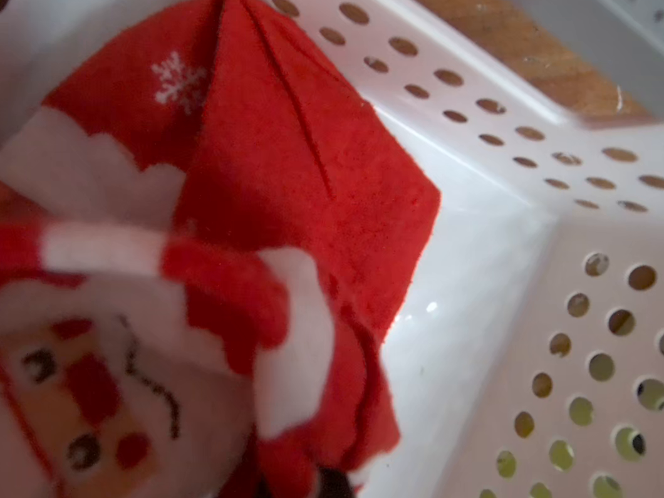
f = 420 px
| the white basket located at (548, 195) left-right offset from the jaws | 0.09 meters to the right. |
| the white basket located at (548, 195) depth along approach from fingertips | 0.08 meters. |
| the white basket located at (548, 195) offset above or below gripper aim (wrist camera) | 0.03 meters up. |
